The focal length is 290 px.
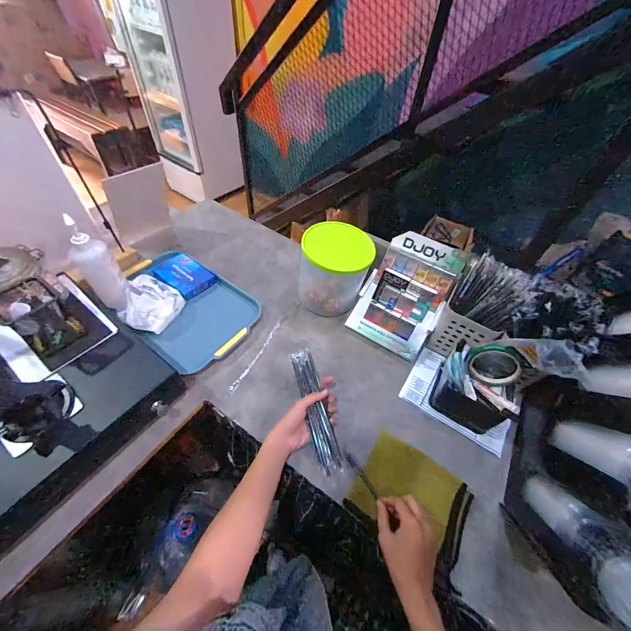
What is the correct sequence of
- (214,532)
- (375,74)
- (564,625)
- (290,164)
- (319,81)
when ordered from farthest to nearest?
(290,164)
(319,81)
(375,74)
(564,625)
(214,532)

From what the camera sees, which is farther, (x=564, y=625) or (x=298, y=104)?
(x=298, y=104)

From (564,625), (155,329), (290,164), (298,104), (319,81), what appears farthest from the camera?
(290,164)

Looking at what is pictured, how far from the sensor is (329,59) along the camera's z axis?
1.22m

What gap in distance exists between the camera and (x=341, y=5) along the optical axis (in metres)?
1.10

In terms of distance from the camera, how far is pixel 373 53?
109.1 cm

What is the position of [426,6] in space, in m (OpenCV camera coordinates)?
(0.358, -0.997, 0.933)

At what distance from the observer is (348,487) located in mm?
490

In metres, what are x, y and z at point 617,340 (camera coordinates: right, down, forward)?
(0.453, 0.038, 0.433)

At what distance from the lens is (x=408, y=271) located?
2.181 ft

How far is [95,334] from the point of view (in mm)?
520

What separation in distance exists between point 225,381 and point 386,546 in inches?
15.33

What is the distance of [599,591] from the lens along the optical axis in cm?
32.1

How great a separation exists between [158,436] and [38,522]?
7.06 inches

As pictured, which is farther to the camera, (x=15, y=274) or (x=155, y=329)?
(x=155, y=329)

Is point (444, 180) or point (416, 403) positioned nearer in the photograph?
point (416, 403)

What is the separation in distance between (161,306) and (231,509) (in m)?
0.43

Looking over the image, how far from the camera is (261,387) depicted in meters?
0.60

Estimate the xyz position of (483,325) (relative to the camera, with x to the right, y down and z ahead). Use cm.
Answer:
(33.2, 1.9, 57.0)

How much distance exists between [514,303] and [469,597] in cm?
46.8

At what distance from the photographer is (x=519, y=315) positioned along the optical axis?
1.683 ft

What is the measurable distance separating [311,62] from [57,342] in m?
1.45

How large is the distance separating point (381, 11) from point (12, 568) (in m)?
1.67
